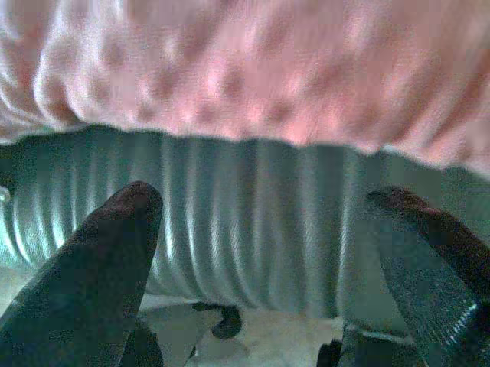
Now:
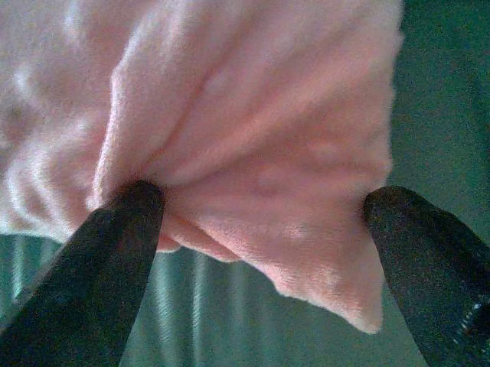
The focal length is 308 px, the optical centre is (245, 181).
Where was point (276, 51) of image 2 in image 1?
out of view
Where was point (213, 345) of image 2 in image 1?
[372, 270]
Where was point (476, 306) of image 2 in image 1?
on the gripper
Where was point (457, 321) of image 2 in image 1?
on the gripper
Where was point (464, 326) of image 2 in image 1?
on the gripper
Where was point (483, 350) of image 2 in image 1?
on the gripper
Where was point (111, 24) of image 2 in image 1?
out of view
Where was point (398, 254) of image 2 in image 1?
on the gripper
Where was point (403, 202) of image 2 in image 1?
on the gripper
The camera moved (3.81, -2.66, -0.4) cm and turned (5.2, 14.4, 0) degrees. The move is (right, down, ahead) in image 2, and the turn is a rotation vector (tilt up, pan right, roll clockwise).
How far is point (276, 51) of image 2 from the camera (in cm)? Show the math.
Same point in image 1: out of view, so can't triangulate
Estimated depth ≈ 8.5 cm
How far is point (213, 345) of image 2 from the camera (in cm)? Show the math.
Same point in image 1: (372, 270)
Lens distortion: small
With the camera's turn undone = (372, 270) rotated by (-5.2, -14.4, 0) degrees = (291, 294)
Disparity in x = 291 − 213 = 78 px
Pixels from centre = 291 − 245 = 46 px
Depth = (focal length × move right − pixels from centre × move ahead) ÷ disparity = (308 × 3.81 − 46 × (-0.4)) ÷ 78 = (1173.48 − (-18.4)) ÷ 78 = 1191.88 ÷ 78 = 15.3 cm
